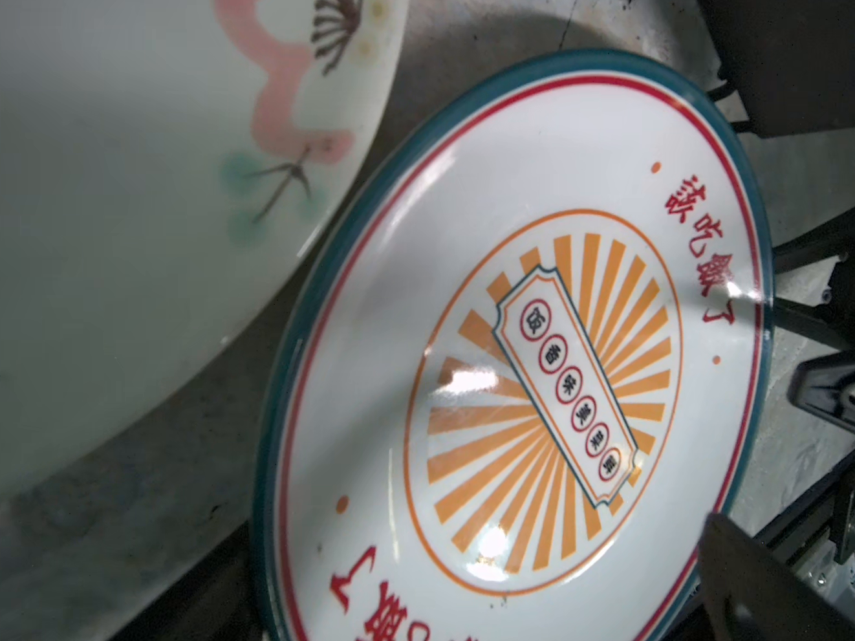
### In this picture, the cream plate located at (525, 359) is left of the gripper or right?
The cream plate located at (525, 359) lies to the gripper's right.

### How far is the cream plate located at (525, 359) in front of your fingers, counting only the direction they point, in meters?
Along the tool axis, the cream plate located at (525, 359) sits beyond the tool tip by 0.050m.

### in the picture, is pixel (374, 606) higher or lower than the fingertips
In the picture, pixel (374, 606) appears lower than the fingertips.

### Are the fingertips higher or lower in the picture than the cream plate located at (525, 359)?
In the picture, the fingertips appear lower than the cream plate located at (525, 359).

